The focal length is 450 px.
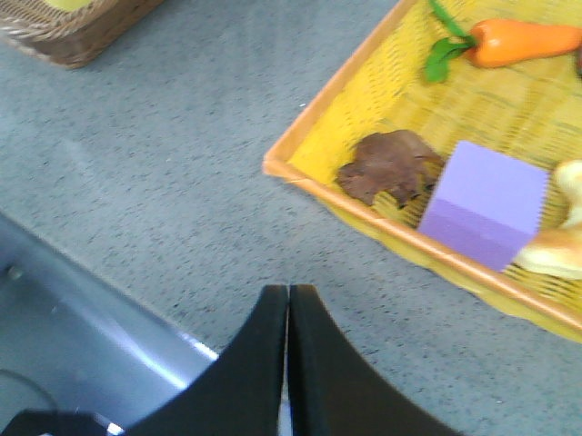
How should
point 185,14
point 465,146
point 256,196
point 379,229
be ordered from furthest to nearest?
point 185,14, point 256,196, point 465,146, point 379,229

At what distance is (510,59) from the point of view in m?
0.428

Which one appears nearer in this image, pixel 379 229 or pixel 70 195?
pixel 379 229

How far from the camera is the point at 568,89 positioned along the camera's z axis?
1.418 ft

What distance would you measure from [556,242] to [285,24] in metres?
0.332

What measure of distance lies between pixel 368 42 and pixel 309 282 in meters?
0.191

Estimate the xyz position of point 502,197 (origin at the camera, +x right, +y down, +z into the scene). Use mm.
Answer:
(135, -6, 284)

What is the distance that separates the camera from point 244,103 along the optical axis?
41.7 centimetres

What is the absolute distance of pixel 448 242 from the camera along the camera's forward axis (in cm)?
30.1

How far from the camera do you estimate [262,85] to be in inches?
16.94

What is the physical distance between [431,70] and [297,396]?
387mm

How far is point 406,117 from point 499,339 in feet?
0.657

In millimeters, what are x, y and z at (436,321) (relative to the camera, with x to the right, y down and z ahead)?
(103, 79, 311)

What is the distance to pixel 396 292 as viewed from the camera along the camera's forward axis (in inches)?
12.64

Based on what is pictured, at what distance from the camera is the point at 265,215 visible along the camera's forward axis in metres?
0.353

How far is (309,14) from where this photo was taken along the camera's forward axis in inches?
19.12

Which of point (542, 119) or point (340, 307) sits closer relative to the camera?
point (340, 307)
